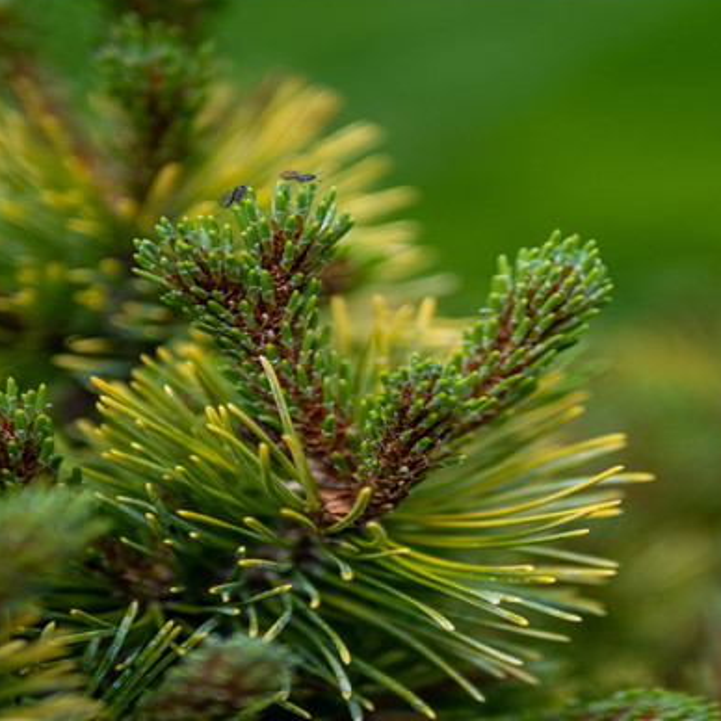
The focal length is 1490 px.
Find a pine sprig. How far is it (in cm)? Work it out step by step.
Location: (314, 380)
Edge pixels: (136, 272), (534, 383)
Size in the image = √((534 - 136)² + (383 - 272)²) = 413 px
Physical size ≈ 6.0 cm
Distance = focal length × physical size / size in the image = 1490 × 6.0 / 413 = 21.6 cm
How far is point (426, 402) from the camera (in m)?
0.211
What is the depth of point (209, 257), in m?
0.205
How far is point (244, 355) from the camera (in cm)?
21.4
